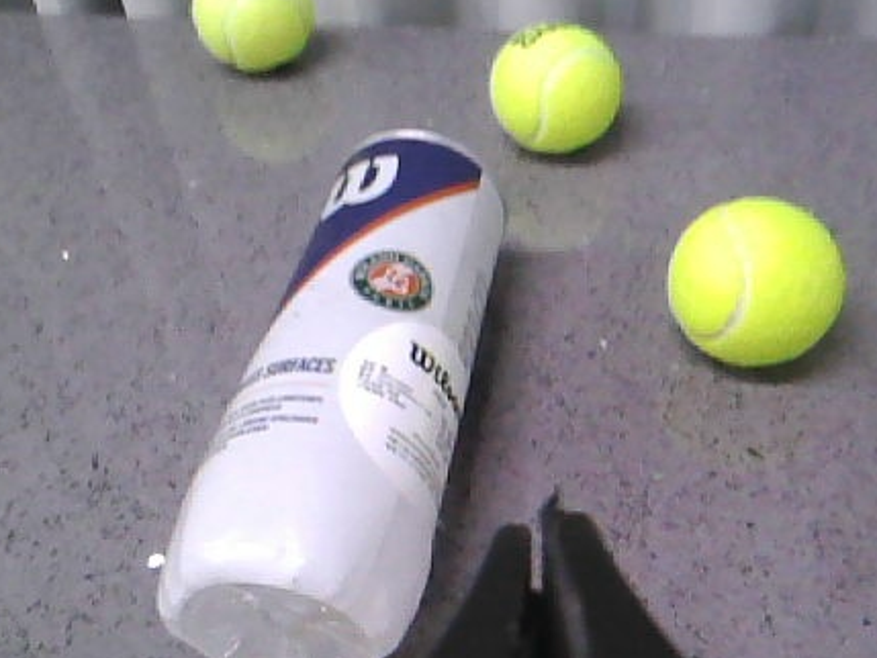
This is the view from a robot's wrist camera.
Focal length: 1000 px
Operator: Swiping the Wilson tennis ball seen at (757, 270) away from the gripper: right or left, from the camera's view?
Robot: right
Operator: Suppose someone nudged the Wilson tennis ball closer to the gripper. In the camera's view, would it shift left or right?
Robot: left
